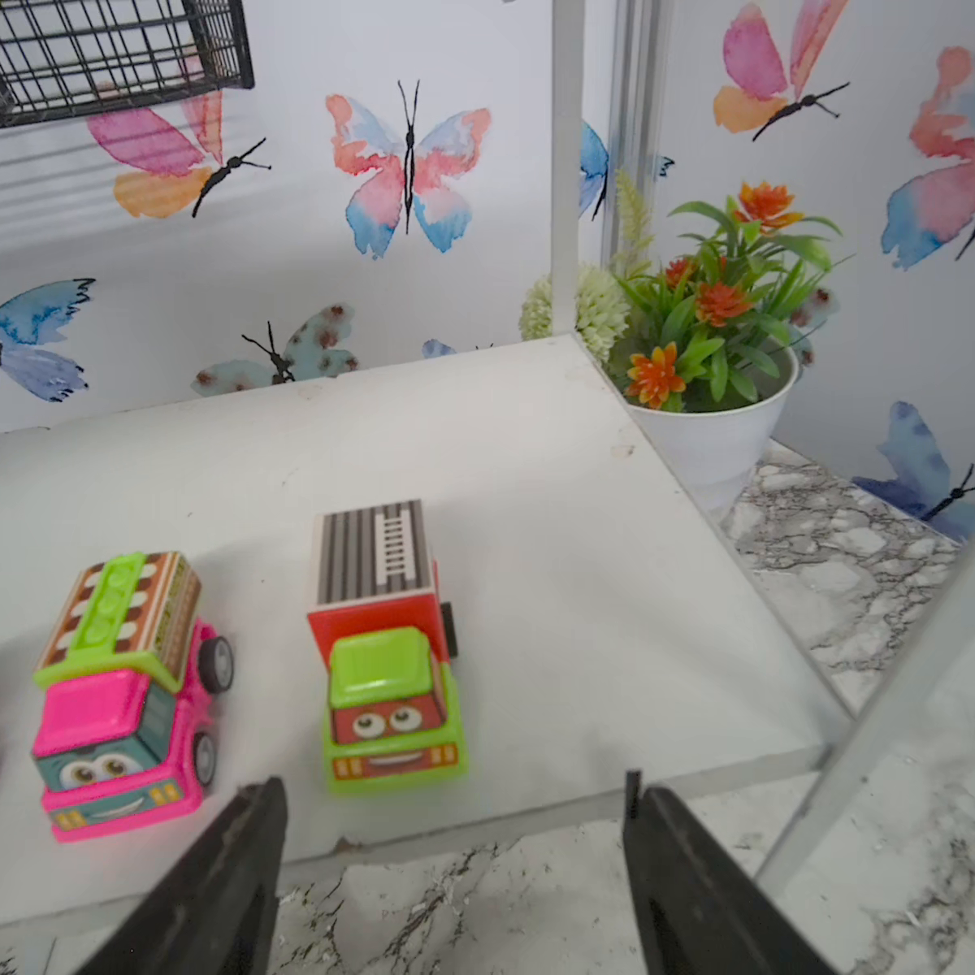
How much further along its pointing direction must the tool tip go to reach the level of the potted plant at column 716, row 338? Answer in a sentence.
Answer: The remaining forward travel before the fingers are even with the potted plant at column 716, row 338 is 0.221 m.
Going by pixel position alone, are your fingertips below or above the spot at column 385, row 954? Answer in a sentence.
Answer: The fingertips appear above the spot at column 385, row 954 in the photo.
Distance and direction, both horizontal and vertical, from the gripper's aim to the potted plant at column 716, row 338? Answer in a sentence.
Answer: For a straight-on approach to the potted plant at column 716, row 338, shift the end effector 0.137 m to the right and 0.029 m up.
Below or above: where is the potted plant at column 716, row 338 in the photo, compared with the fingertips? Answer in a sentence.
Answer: In the photo, the potted plant at column 716, row 338 is above the fingertips.
